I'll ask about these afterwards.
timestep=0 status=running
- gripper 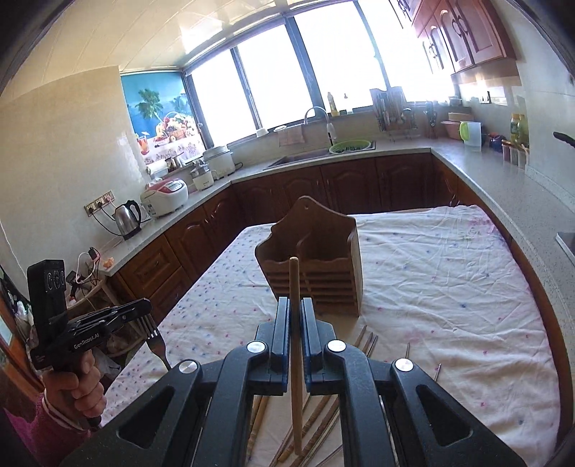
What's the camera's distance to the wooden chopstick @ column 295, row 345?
10.3 cm
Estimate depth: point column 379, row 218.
56.5 cm
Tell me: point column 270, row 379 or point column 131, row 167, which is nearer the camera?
Point column 270, row 379
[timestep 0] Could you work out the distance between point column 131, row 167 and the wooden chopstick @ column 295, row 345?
188.5 cm
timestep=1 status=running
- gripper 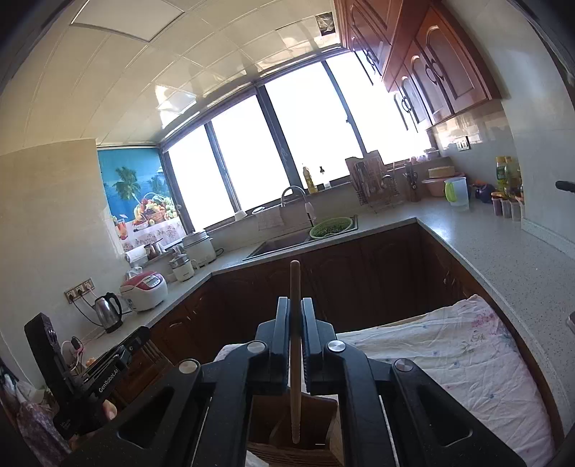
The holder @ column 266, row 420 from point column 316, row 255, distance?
109.2 cm
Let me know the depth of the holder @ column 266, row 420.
24.9 cm
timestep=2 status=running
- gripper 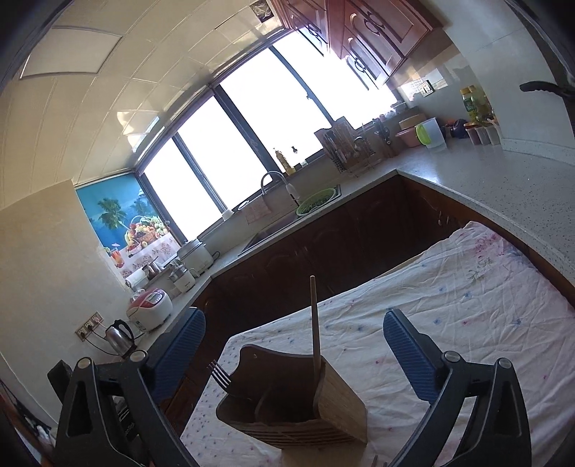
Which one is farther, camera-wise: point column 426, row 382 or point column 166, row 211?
Point column 166, row 211
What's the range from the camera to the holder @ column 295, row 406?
20.5 cm
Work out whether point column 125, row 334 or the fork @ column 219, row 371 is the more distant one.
Point column 125, row 334
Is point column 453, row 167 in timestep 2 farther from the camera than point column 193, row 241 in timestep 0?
No
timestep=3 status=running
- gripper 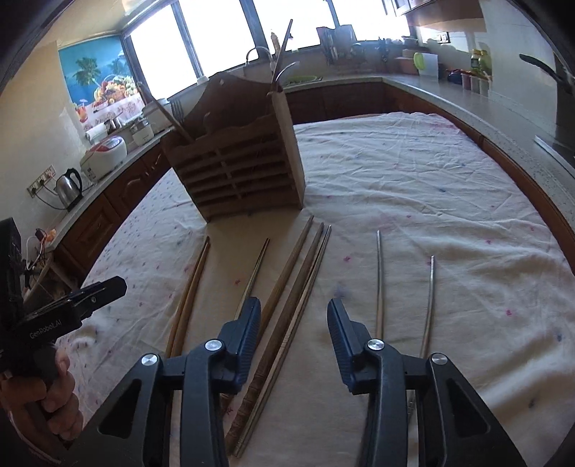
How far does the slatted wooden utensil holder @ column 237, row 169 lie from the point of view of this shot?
23.1 cm
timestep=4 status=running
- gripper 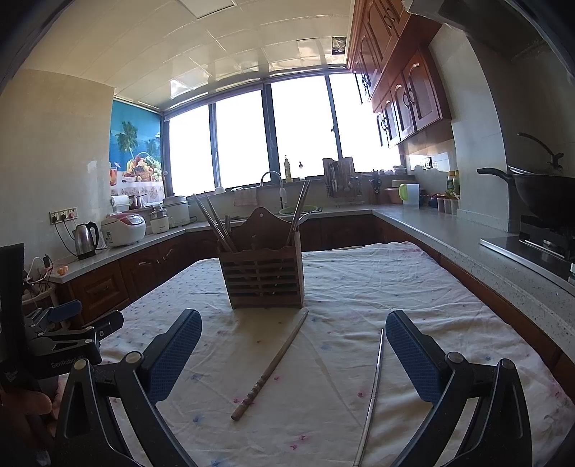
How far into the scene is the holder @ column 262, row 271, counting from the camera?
39.0 cm
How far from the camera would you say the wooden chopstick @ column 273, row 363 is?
25.4 cm
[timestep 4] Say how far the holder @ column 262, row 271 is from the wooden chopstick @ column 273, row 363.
17.4 cm
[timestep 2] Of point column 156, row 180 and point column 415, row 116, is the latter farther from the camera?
No
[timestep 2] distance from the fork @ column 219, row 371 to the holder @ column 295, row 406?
11.2 cm
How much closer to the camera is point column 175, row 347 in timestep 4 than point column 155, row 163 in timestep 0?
146.3 cm
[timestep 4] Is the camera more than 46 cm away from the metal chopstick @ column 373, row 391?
No
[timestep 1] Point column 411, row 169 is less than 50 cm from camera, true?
No
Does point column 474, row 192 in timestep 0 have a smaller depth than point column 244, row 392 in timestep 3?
No
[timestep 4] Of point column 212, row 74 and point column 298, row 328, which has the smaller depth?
Point column 298, row 328
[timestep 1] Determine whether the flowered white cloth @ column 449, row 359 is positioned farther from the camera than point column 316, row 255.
No
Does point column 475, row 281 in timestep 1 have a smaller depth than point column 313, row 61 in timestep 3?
Yes
